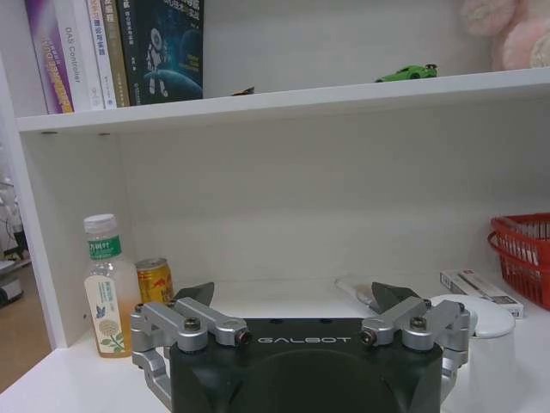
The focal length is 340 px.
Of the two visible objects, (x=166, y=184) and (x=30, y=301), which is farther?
(x=30, y=301)

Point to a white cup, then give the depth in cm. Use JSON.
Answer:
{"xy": [485, 335], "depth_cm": 31.7}

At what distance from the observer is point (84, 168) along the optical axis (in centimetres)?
58.0

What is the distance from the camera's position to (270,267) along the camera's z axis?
71.2 centimetres

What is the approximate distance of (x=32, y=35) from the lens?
48.3 centimetres

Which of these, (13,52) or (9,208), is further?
(9,208)

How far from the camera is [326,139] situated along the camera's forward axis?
64.5cm

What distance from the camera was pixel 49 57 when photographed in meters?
0.487

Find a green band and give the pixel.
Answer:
(105,248)

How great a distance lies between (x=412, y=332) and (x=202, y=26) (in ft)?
2.150

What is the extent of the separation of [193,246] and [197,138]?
225mm

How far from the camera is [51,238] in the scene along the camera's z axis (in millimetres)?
500

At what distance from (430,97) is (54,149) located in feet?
1.806

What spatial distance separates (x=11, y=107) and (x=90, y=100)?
96 millimetres

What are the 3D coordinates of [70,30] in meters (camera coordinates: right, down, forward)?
(-0.294, -0.256, 0.475)

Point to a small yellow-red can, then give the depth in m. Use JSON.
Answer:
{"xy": [155, 280], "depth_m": 0.584}

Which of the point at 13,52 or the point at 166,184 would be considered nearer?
the point at 13,52

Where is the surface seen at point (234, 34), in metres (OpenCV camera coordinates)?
(-0.080, -0.326, 0.622)

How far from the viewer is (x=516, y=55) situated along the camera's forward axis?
43.8cm

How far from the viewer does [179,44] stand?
22.12 inches
